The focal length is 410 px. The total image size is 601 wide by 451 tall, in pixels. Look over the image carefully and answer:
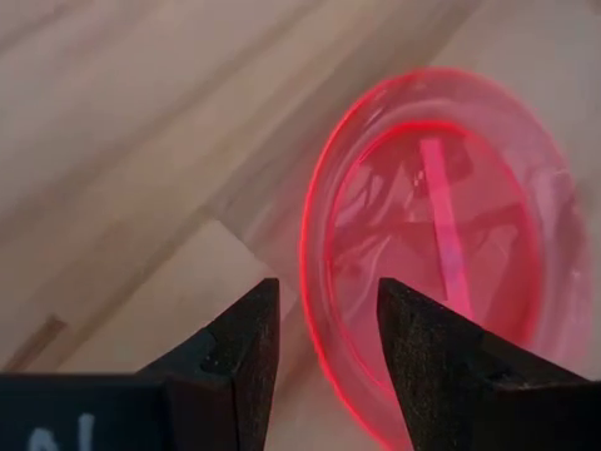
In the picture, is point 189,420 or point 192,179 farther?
point 192,179

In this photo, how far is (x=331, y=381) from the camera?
14.0 centimetres

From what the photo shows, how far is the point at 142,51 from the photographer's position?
0.401ft

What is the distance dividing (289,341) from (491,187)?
0.120 m

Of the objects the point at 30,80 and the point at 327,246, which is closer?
the point at 30,80

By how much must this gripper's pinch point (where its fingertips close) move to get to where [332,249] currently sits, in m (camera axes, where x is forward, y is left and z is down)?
(0.035, -0.002, -0.011)

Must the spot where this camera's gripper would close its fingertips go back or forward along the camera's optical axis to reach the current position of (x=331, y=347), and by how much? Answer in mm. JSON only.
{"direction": "forward", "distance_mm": 30}

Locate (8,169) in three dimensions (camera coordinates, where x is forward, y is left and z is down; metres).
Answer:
(0.104, 0.076, -0.014)

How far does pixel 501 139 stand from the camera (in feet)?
0.639

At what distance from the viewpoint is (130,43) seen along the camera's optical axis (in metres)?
0.121

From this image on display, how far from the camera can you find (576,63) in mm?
234

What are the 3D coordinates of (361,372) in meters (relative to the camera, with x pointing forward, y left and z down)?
(0.144, -0.022, 0.053)

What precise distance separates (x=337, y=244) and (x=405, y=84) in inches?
2.96

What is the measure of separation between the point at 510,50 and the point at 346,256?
0.481ft

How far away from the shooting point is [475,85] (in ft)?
0.620

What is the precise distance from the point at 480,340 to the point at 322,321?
0.075 meters

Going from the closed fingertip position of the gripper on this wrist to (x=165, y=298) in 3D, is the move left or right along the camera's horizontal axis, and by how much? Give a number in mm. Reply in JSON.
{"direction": "left", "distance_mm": 49}

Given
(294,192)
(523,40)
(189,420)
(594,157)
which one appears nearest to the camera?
(189,420)

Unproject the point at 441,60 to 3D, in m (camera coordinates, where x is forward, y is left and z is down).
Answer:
(0.181, -0.063, -0.073)

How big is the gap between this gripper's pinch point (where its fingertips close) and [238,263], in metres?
0.036

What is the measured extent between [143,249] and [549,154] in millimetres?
206

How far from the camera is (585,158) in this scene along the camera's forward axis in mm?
230

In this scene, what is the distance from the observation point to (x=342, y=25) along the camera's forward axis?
15.8cm

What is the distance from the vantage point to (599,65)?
245mm

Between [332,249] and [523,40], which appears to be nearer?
[332,249]

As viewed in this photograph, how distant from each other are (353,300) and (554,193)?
0.138 metres

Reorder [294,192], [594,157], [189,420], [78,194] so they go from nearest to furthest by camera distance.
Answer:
[189,420] → [78,194] → [294,192] → [594,157]
